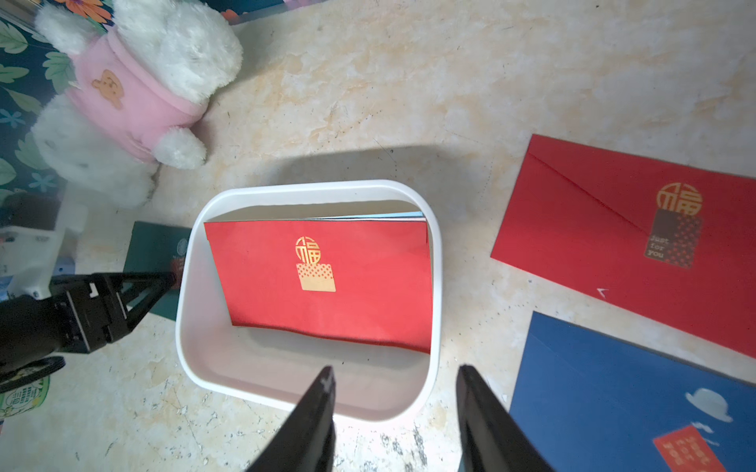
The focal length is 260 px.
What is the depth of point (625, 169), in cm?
21.1
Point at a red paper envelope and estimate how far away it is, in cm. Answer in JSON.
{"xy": [636, 230], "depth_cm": 20.2}
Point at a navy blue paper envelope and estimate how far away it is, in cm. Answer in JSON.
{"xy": [602, 395], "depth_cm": 19.2}
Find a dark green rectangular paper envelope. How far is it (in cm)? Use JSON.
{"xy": [158, 243], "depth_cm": 37.4}
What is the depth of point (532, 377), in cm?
20.8
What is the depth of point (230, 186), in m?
0.35
